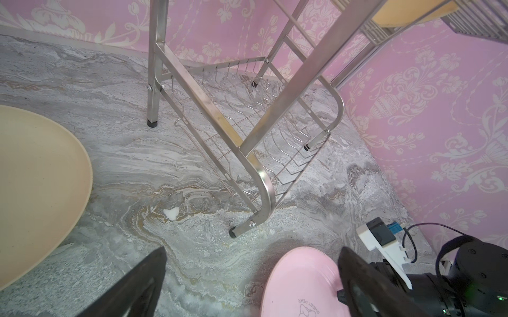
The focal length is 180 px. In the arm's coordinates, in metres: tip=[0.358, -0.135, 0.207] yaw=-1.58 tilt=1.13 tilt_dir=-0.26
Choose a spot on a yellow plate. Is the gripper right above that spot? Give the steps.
Yellow plate: pixel (45, 160)
Where the gripper would land: (181, 275)
Error right in the image ≈ -0.188 m
Error up in the image ≈ 0.112 m
Image right, in the arm's axes = (cos(yaw), sin(yaw)) = (cos(-1.58), sin(-1.58)) = (-0.009, -1.000)
Image up, in the arm's axes = (-sin(yaw), cos(yaw)) = (1.000, -0.009)
Move = error right * image right + error up * image up = -0.188 * (-0.009, -1.000) + 0.112 * (1.000, -0.009) = (0.114, 0.187) m
Goal = tip + move = (0.358, -0.135) + (0.114, 0.187) = (0.472, 0.052) m
Distance to move = sqrt(0.114^2 + 0.187^2) = 0.219 m
Lined up (within 0.02 m)? 0.219 >= 0.02, so no
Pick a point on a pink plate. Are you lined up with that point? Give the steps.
Pink plate: pixel (304, 284)
Where the gripper would land: (181, 275)
Error right in the image ≈ 0.209 m
Error up in the image ≈ -0.011 m
Image right, in the arm's axes = (cos(yaw), sin(yaw)) = (cos(-1.58), sin(-1.58)) = (-0.009, -1.000)
Image up, in the arm's axes = (-sin(yaw), cos(yaw)) = (1.000, -0.009)
Move = error right * image right + error up * image up = 0.209 * (-0.009, -1.000) + (-0.011) * (1.000, -0.009) = (-0.013, -0.209) m
Goal = tip + move = (0.358, -0.135) + (-0.013, -0.209) = (0.345, -0.344) m
Distance to move = sqrt((-0.013)^2 + (-0.209)^2) = 0.209 m
Lined up (within 0.02 m)? 0.209 >= 0.02, so no
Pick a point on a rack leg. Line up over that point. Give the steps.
Rack leg: pixel (156, 38)
Where the gripper would land: (181, 275)
Error right in the image ≈ -0.097 m
Error up in the image ≈ 0.203 m
Image right, in the arm's axes = (cos(yaw), sin(yaw)) = (cos(-1.58), sin(-1.58)) = (-0.009, -1.000)
Image up, in the arm's axes = (-sin(yaw), cos(yaw)) = (1.000, -0.009)
Move = error right * image right + error up * image up = -0.097 * (-0.009, -1.000) + 0.203 * (1.000, -0.009) = (0.204, 0.095) m
Goal = tip + move = (0.358, -0.135) + (0.204, 0.095) = (0.562, -0.040) m
Distance to move = sqrt(0.204^2 + 0.095^2) = 0.225 m
Lined up to begin with (within 0.02 m)? 0.225 >= 0.02, so no
